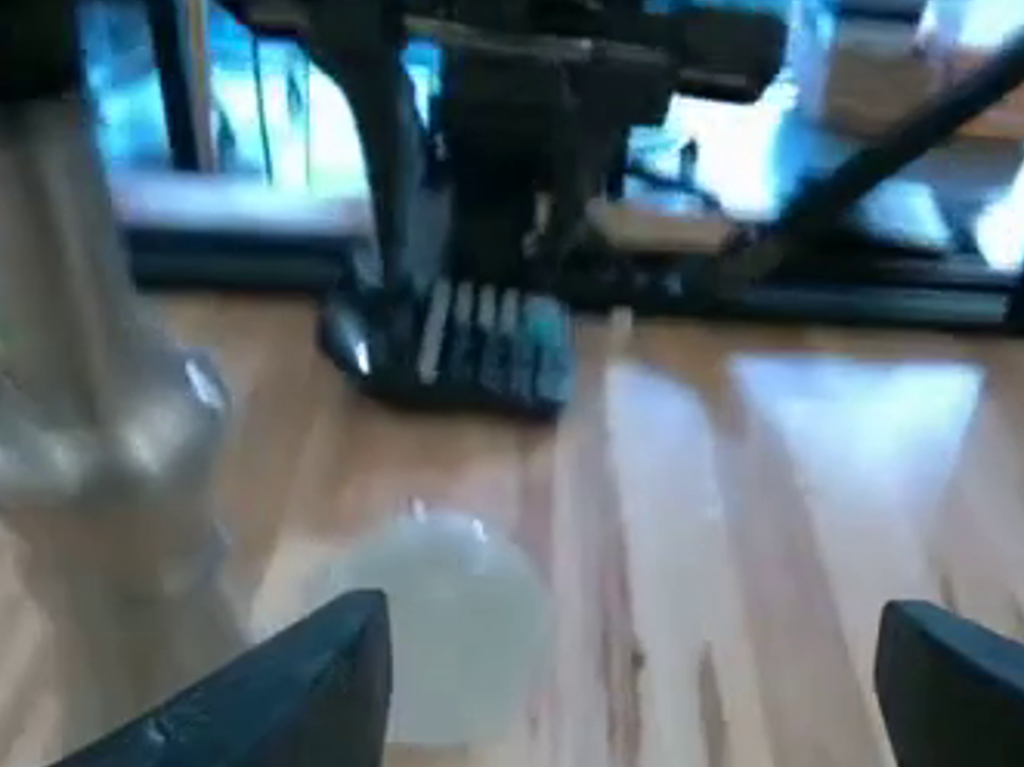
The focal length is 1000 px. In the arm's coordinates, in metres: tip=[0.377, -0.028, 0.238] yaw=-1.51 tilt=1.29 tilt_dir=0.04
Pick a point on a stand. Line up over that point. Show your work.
Stand: at (72, 431)
Where the gripper would land: below the image
Offset right in the image ≈ -0.069 m
Offset up in the image ≈ 0.033 m
Image right, in the arm's axes = (cos(yaw), sin(yaw)) = (cos(-1.51), sin(-1.51)) = (0.061, -0.998)
Image up, in the arm's axes = (-sin(yaw), cos(yaw)) = (0.998, 0.061)
Move = offset right × image right + offset up × image up = -0.069 × (0.061, -0.998) + 0.033 × (0.998, 0.061) = (0.029, 0.071) m
New position = tip + move = (0.377, -0.028) + (0.029, 0.071) = (0.406, 0.043) m
Length of the move = √(0.029² + 0.071²) = 0.077 m
Lined up before the move (within 0.02 m)? 0.077 ≥ 0.02, so no
